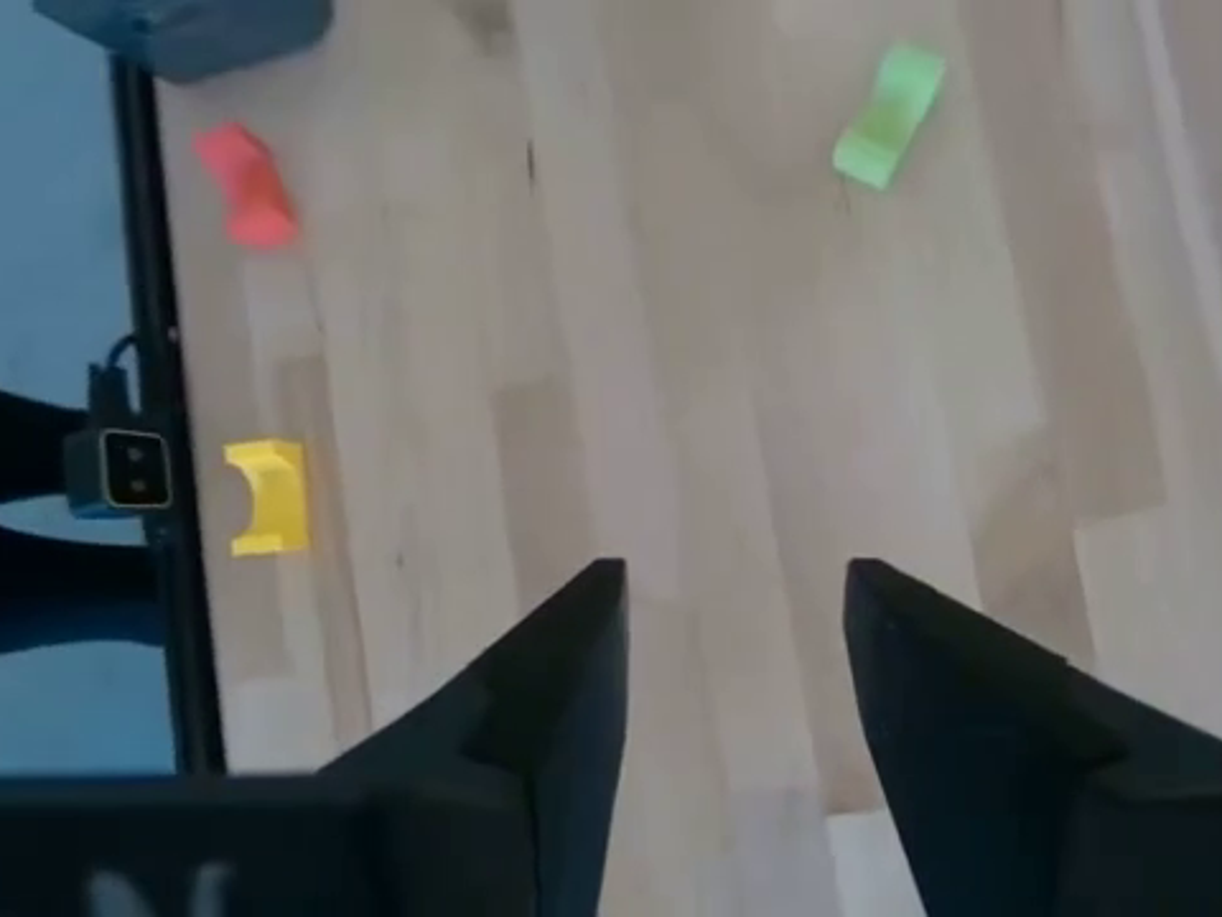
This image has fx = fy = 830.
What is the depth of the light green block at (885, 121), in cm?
42.4
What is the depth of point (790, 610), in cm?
42.3
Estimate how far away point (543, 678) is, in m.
0.072
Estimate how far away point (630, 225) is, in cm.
44.9
